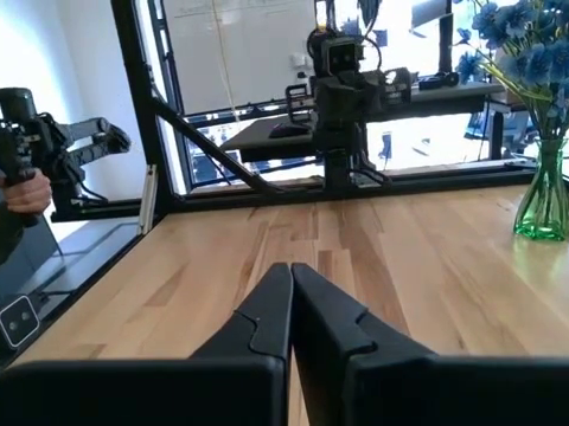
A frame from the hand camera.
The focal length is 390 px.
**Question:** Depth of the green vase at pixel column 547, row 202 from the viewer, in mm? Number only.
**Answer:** 503

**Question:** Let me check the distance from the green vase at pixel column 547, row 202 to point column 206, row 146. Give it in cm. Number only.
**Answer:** 55.2

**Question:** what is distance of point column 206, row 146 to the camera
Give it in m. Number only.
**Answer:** 0.746

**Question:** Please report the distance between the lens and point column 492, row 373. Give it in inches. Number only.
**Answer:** 1.4

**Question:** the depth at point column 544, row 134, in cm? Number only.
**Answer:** 47.2

